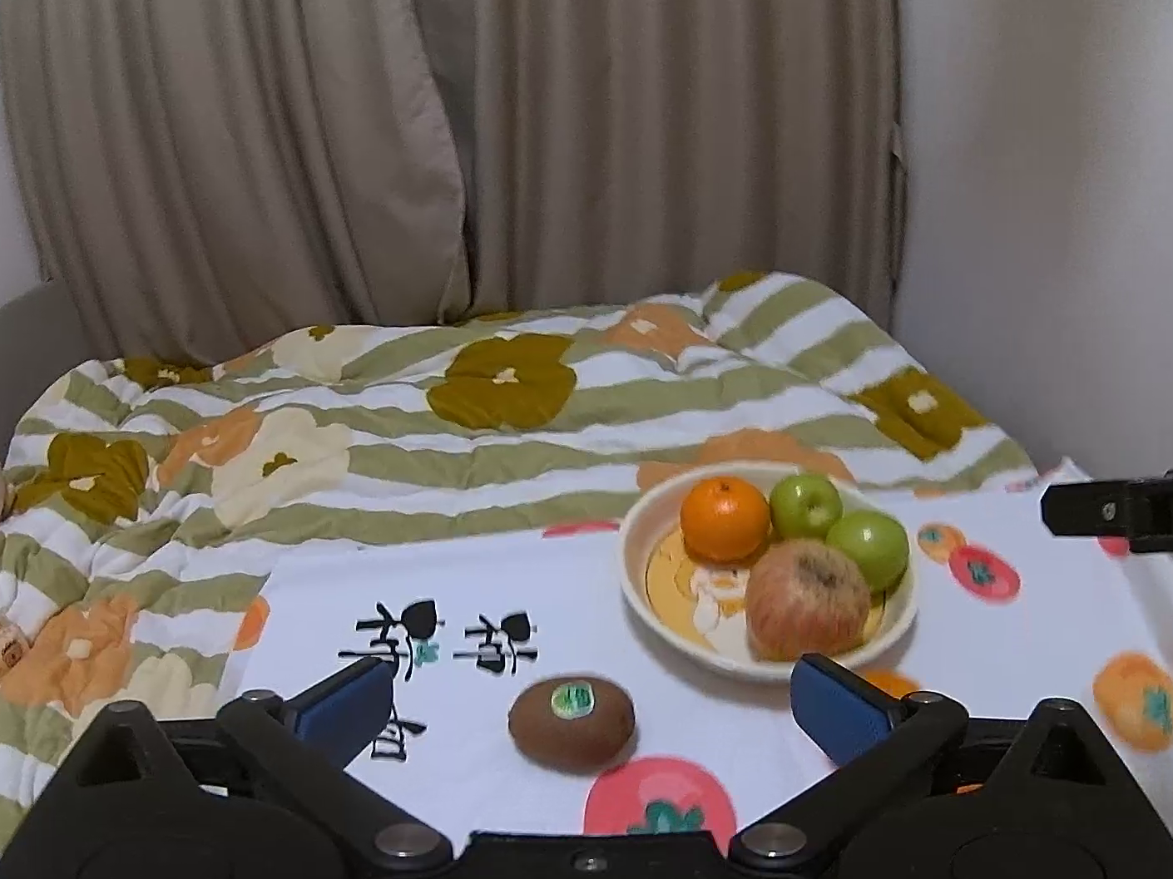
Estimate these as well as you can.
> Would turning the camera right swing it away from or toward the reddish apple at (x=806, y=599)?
Toward
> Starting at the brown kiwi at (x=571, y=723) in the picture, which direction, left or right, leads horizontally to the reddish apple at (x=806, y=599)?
Right
